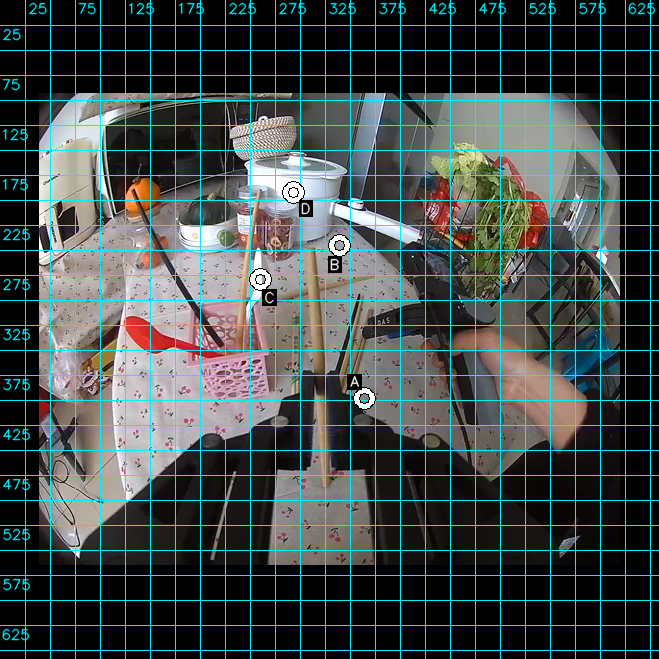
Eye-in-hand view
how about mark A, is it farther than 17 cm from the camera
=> Yes
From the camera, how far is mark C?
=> Mark C sits about 20.0 cm away.
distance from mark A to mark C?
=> That's roughly 19.5 cm.
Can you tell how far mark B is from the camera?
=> I'd estimate 52.2 cm.
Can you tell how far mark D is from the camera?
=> Mark D sits about 38.2 cm away.
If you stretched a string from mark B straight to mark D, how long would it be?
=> 18.5 cm or so.
